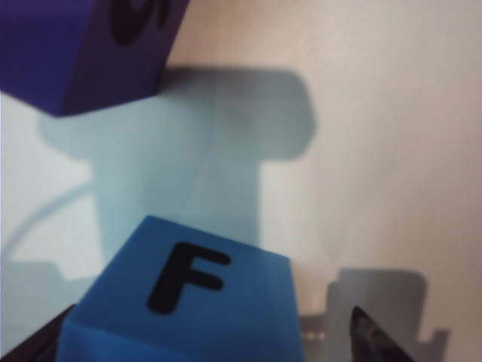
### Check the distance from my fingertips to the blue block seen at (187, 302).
0.017 m

